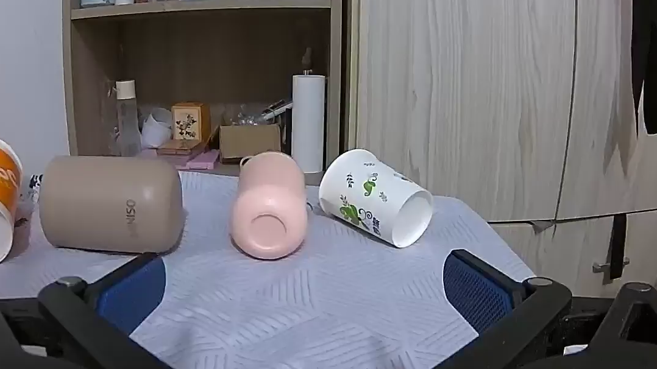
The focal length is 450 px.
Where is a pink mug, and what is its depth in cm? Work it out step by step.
Pixel: (269, 214)
Edges: (233, 203), (307, 208)
Size in the image = √((307 - 233)² + (208 - 203)²) = 74 px
Actual size ≈ 5.6 cm
Distance = focal length · actual size / size in the image = 450 · 5.6 / 74 = 34.1 cm
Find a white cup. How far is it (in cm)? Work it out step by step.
Pixel: (375, 199)
Edges: (325, 172), (429, 223)
Size in the image = √((429 - 325)² + (223 - 172)²) = 116 px
Actual size ≈ 10.0 cm
Distance = focal length · actual size / size in the image = 450 · 10.0 / 116 = 38.8 cm
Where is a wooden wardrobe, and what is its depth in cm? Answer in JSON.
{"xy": [552, 7], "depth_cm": 63.6}
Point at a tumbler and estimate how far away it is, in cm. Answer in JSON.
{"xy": [110, 205], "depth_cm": 30.4}
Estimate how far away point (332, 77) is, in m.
0.737
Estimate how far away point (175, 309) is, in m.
0.263
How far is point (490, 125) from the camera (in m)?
0.687
